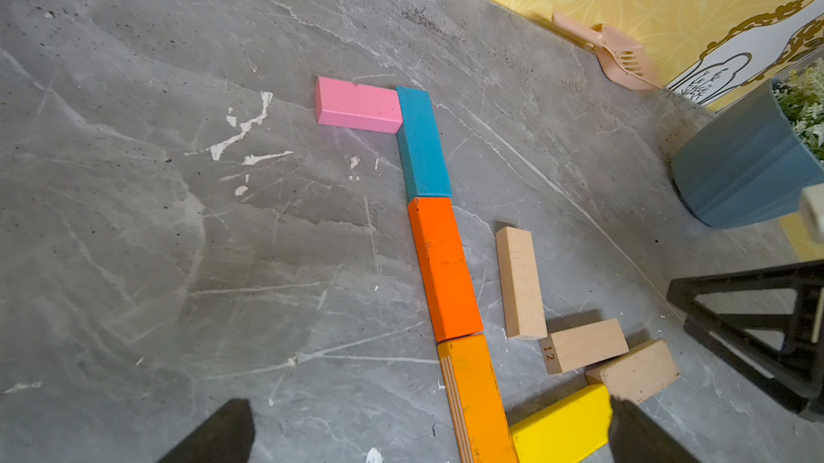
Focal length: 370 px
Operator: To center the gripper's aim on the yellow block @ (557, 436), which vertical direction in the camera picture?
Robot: down
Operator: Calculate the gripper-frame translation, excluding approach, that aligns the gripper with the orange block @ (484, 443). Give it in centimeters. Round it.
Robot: 3 to the right, 11 down
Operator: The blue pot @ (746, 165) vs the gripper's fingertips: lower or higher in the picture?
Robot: higher
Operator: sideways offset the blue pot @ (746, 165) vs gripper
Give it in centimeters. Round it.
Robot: 33 to the right
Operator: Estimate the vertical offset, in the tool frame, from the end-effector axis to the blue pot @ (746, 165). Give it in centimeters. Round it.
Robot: 4 down
